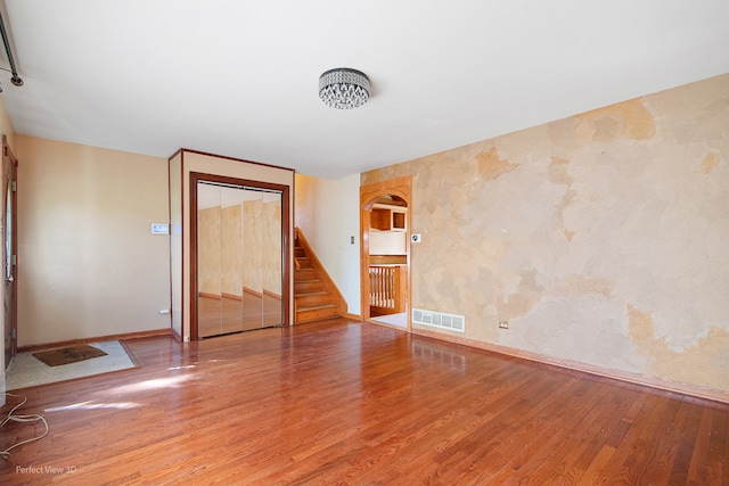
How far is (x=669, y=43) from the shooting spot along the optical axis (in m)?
2.32

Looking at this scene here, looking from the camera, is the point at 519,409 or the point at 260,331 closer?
the point at 519,409

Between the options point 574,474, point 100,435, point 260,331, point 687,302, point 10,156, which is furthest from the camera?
point 260,331

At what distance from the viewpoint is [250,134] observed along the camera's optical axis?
13.2 ft

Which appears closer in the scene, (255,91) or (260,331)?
(255,91)

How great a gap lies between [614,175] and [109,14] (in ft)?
13.9

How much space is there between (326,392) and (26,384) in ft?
9.07

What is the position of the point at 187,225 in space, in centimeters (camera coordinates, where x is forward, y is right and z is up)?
(463, -246, 24)

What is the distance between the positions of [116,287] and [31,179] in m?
1.66

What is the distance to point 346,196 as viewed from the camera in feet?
20.6

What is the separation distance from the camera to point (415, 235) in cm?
510

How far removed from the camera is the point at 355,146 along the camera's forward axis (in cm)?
448

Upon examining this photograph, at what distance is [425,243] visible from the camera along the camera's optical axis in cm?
495

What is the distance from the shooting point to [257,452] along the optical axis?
204 cm

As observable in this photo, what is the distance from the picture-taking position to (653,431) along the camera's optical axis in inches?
89.5

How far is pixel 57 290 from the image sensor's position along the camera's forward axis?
4309 mm

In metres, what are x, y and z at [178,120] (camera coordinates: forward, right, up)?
(3.57, -2.00, 1.32)

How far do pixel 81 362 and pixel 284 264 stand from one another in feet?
9.22

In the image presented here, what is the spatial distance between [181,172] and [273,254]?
5.96 ft

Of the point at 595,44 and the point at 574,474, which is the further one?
the point at 595,44

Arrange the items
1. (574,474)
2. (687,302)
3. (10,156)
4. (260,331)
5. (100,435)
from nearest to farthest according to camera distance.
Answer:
(574,474) < (100,435) < (687,302) < (10,156) < (260,331)

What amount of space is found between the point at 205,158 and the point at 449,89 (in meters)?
3.54

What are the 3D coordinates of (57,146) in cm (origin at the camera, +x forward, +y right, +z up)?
(432, -399, 126)
